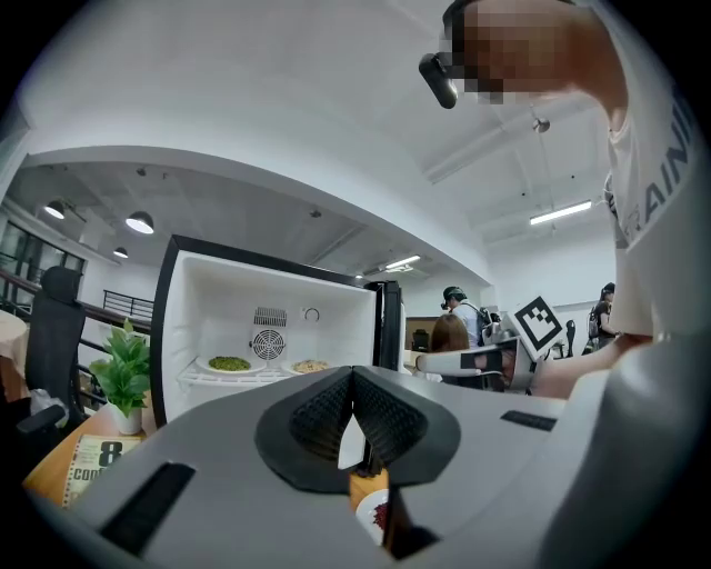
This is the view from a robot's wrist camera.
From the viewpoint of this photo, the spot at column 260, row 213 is 101.5 in away.
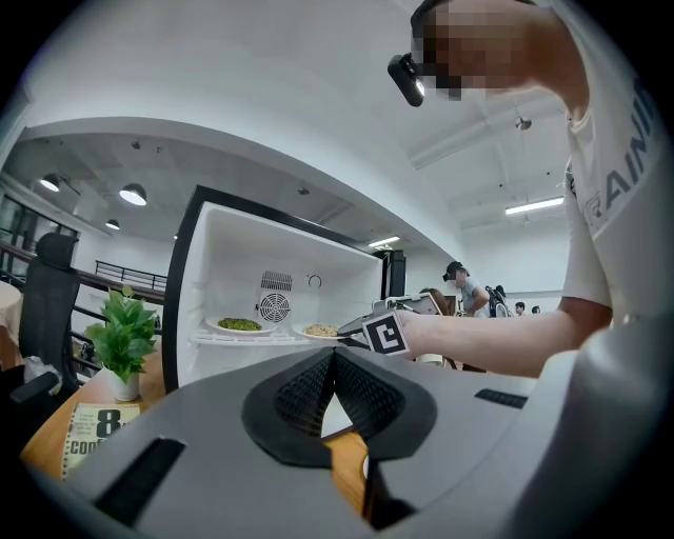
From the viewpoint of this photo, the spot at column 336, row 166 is 53.2 in away.
